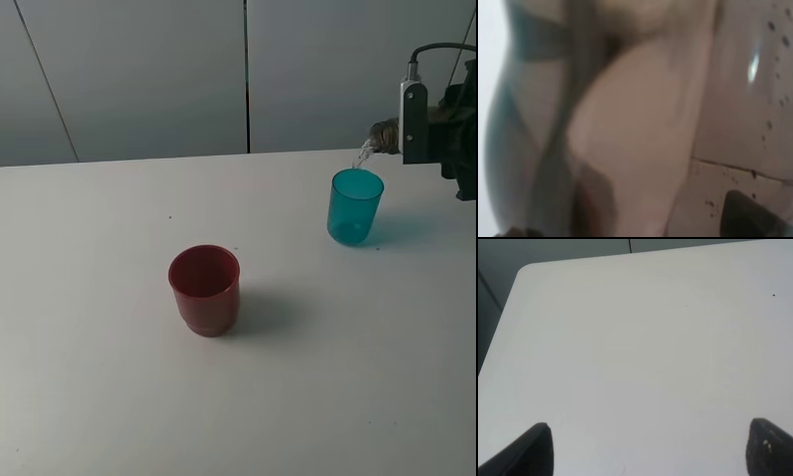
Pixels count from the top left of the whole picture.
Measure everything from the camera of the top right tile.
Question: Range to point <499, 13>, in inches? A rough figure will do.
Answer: roughly 8 in

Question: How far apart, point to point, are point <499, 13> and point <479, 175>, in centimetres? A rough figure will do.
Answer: roughly 12 cm

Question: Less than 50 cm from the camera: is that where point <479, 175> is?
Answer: yes

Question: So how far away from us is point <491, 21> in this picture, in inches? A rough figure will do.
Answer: roughly 8 in

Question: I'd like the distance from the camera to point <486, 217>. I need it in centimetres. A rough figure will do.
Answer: roughly 24 cm

